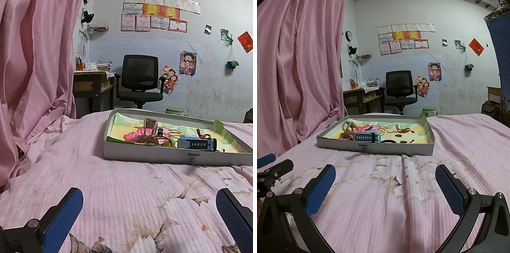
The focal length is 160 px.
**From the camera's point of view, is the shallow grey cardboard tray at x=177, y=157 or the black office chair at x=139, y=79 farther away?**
the black office chair

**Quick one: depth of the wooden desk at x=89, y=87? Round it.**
1.1 m

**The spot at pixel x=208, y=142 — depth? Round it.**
0.3 m

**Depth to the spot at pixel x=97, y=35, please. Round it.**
2.0 m

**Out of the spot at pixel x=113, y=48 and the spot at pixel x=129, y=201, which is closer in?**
the spot at pixel x=129, y=201

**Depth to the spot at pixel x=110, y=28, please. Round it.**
2.0 m

